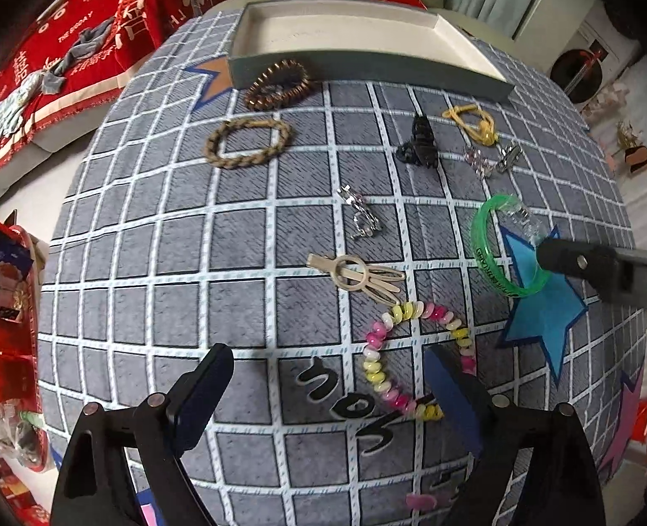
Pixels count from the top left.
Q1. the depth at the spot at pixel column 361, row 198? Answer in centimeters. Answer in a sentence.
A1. The estimated depth of the spot at pixel column 361, row 198 from the camera is 15.5 centimeters.

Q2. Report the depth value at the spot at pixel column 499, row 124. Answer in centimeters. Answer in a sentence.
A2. Relative to the camera, the spot at pixel column 499, row 124 sits at a depth of 19.3 centimeters.

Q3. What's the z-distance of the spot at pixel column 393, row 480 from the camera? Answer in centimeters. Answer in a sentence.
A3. The distance between the lens and the spot at pixel column 393, row 480 is 10.8 centimeters.

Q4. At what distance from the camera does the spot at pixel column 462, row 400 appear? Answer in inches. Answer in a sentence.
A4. From where the picture was taken, the spot at pixel column 462, row 400 is about 2.8 inches away.

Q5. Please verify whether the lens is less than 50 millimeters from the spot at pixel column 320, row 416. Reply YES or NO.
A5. NO

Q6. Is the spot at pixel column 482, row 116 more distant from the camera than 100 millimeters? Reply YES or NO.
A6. YES

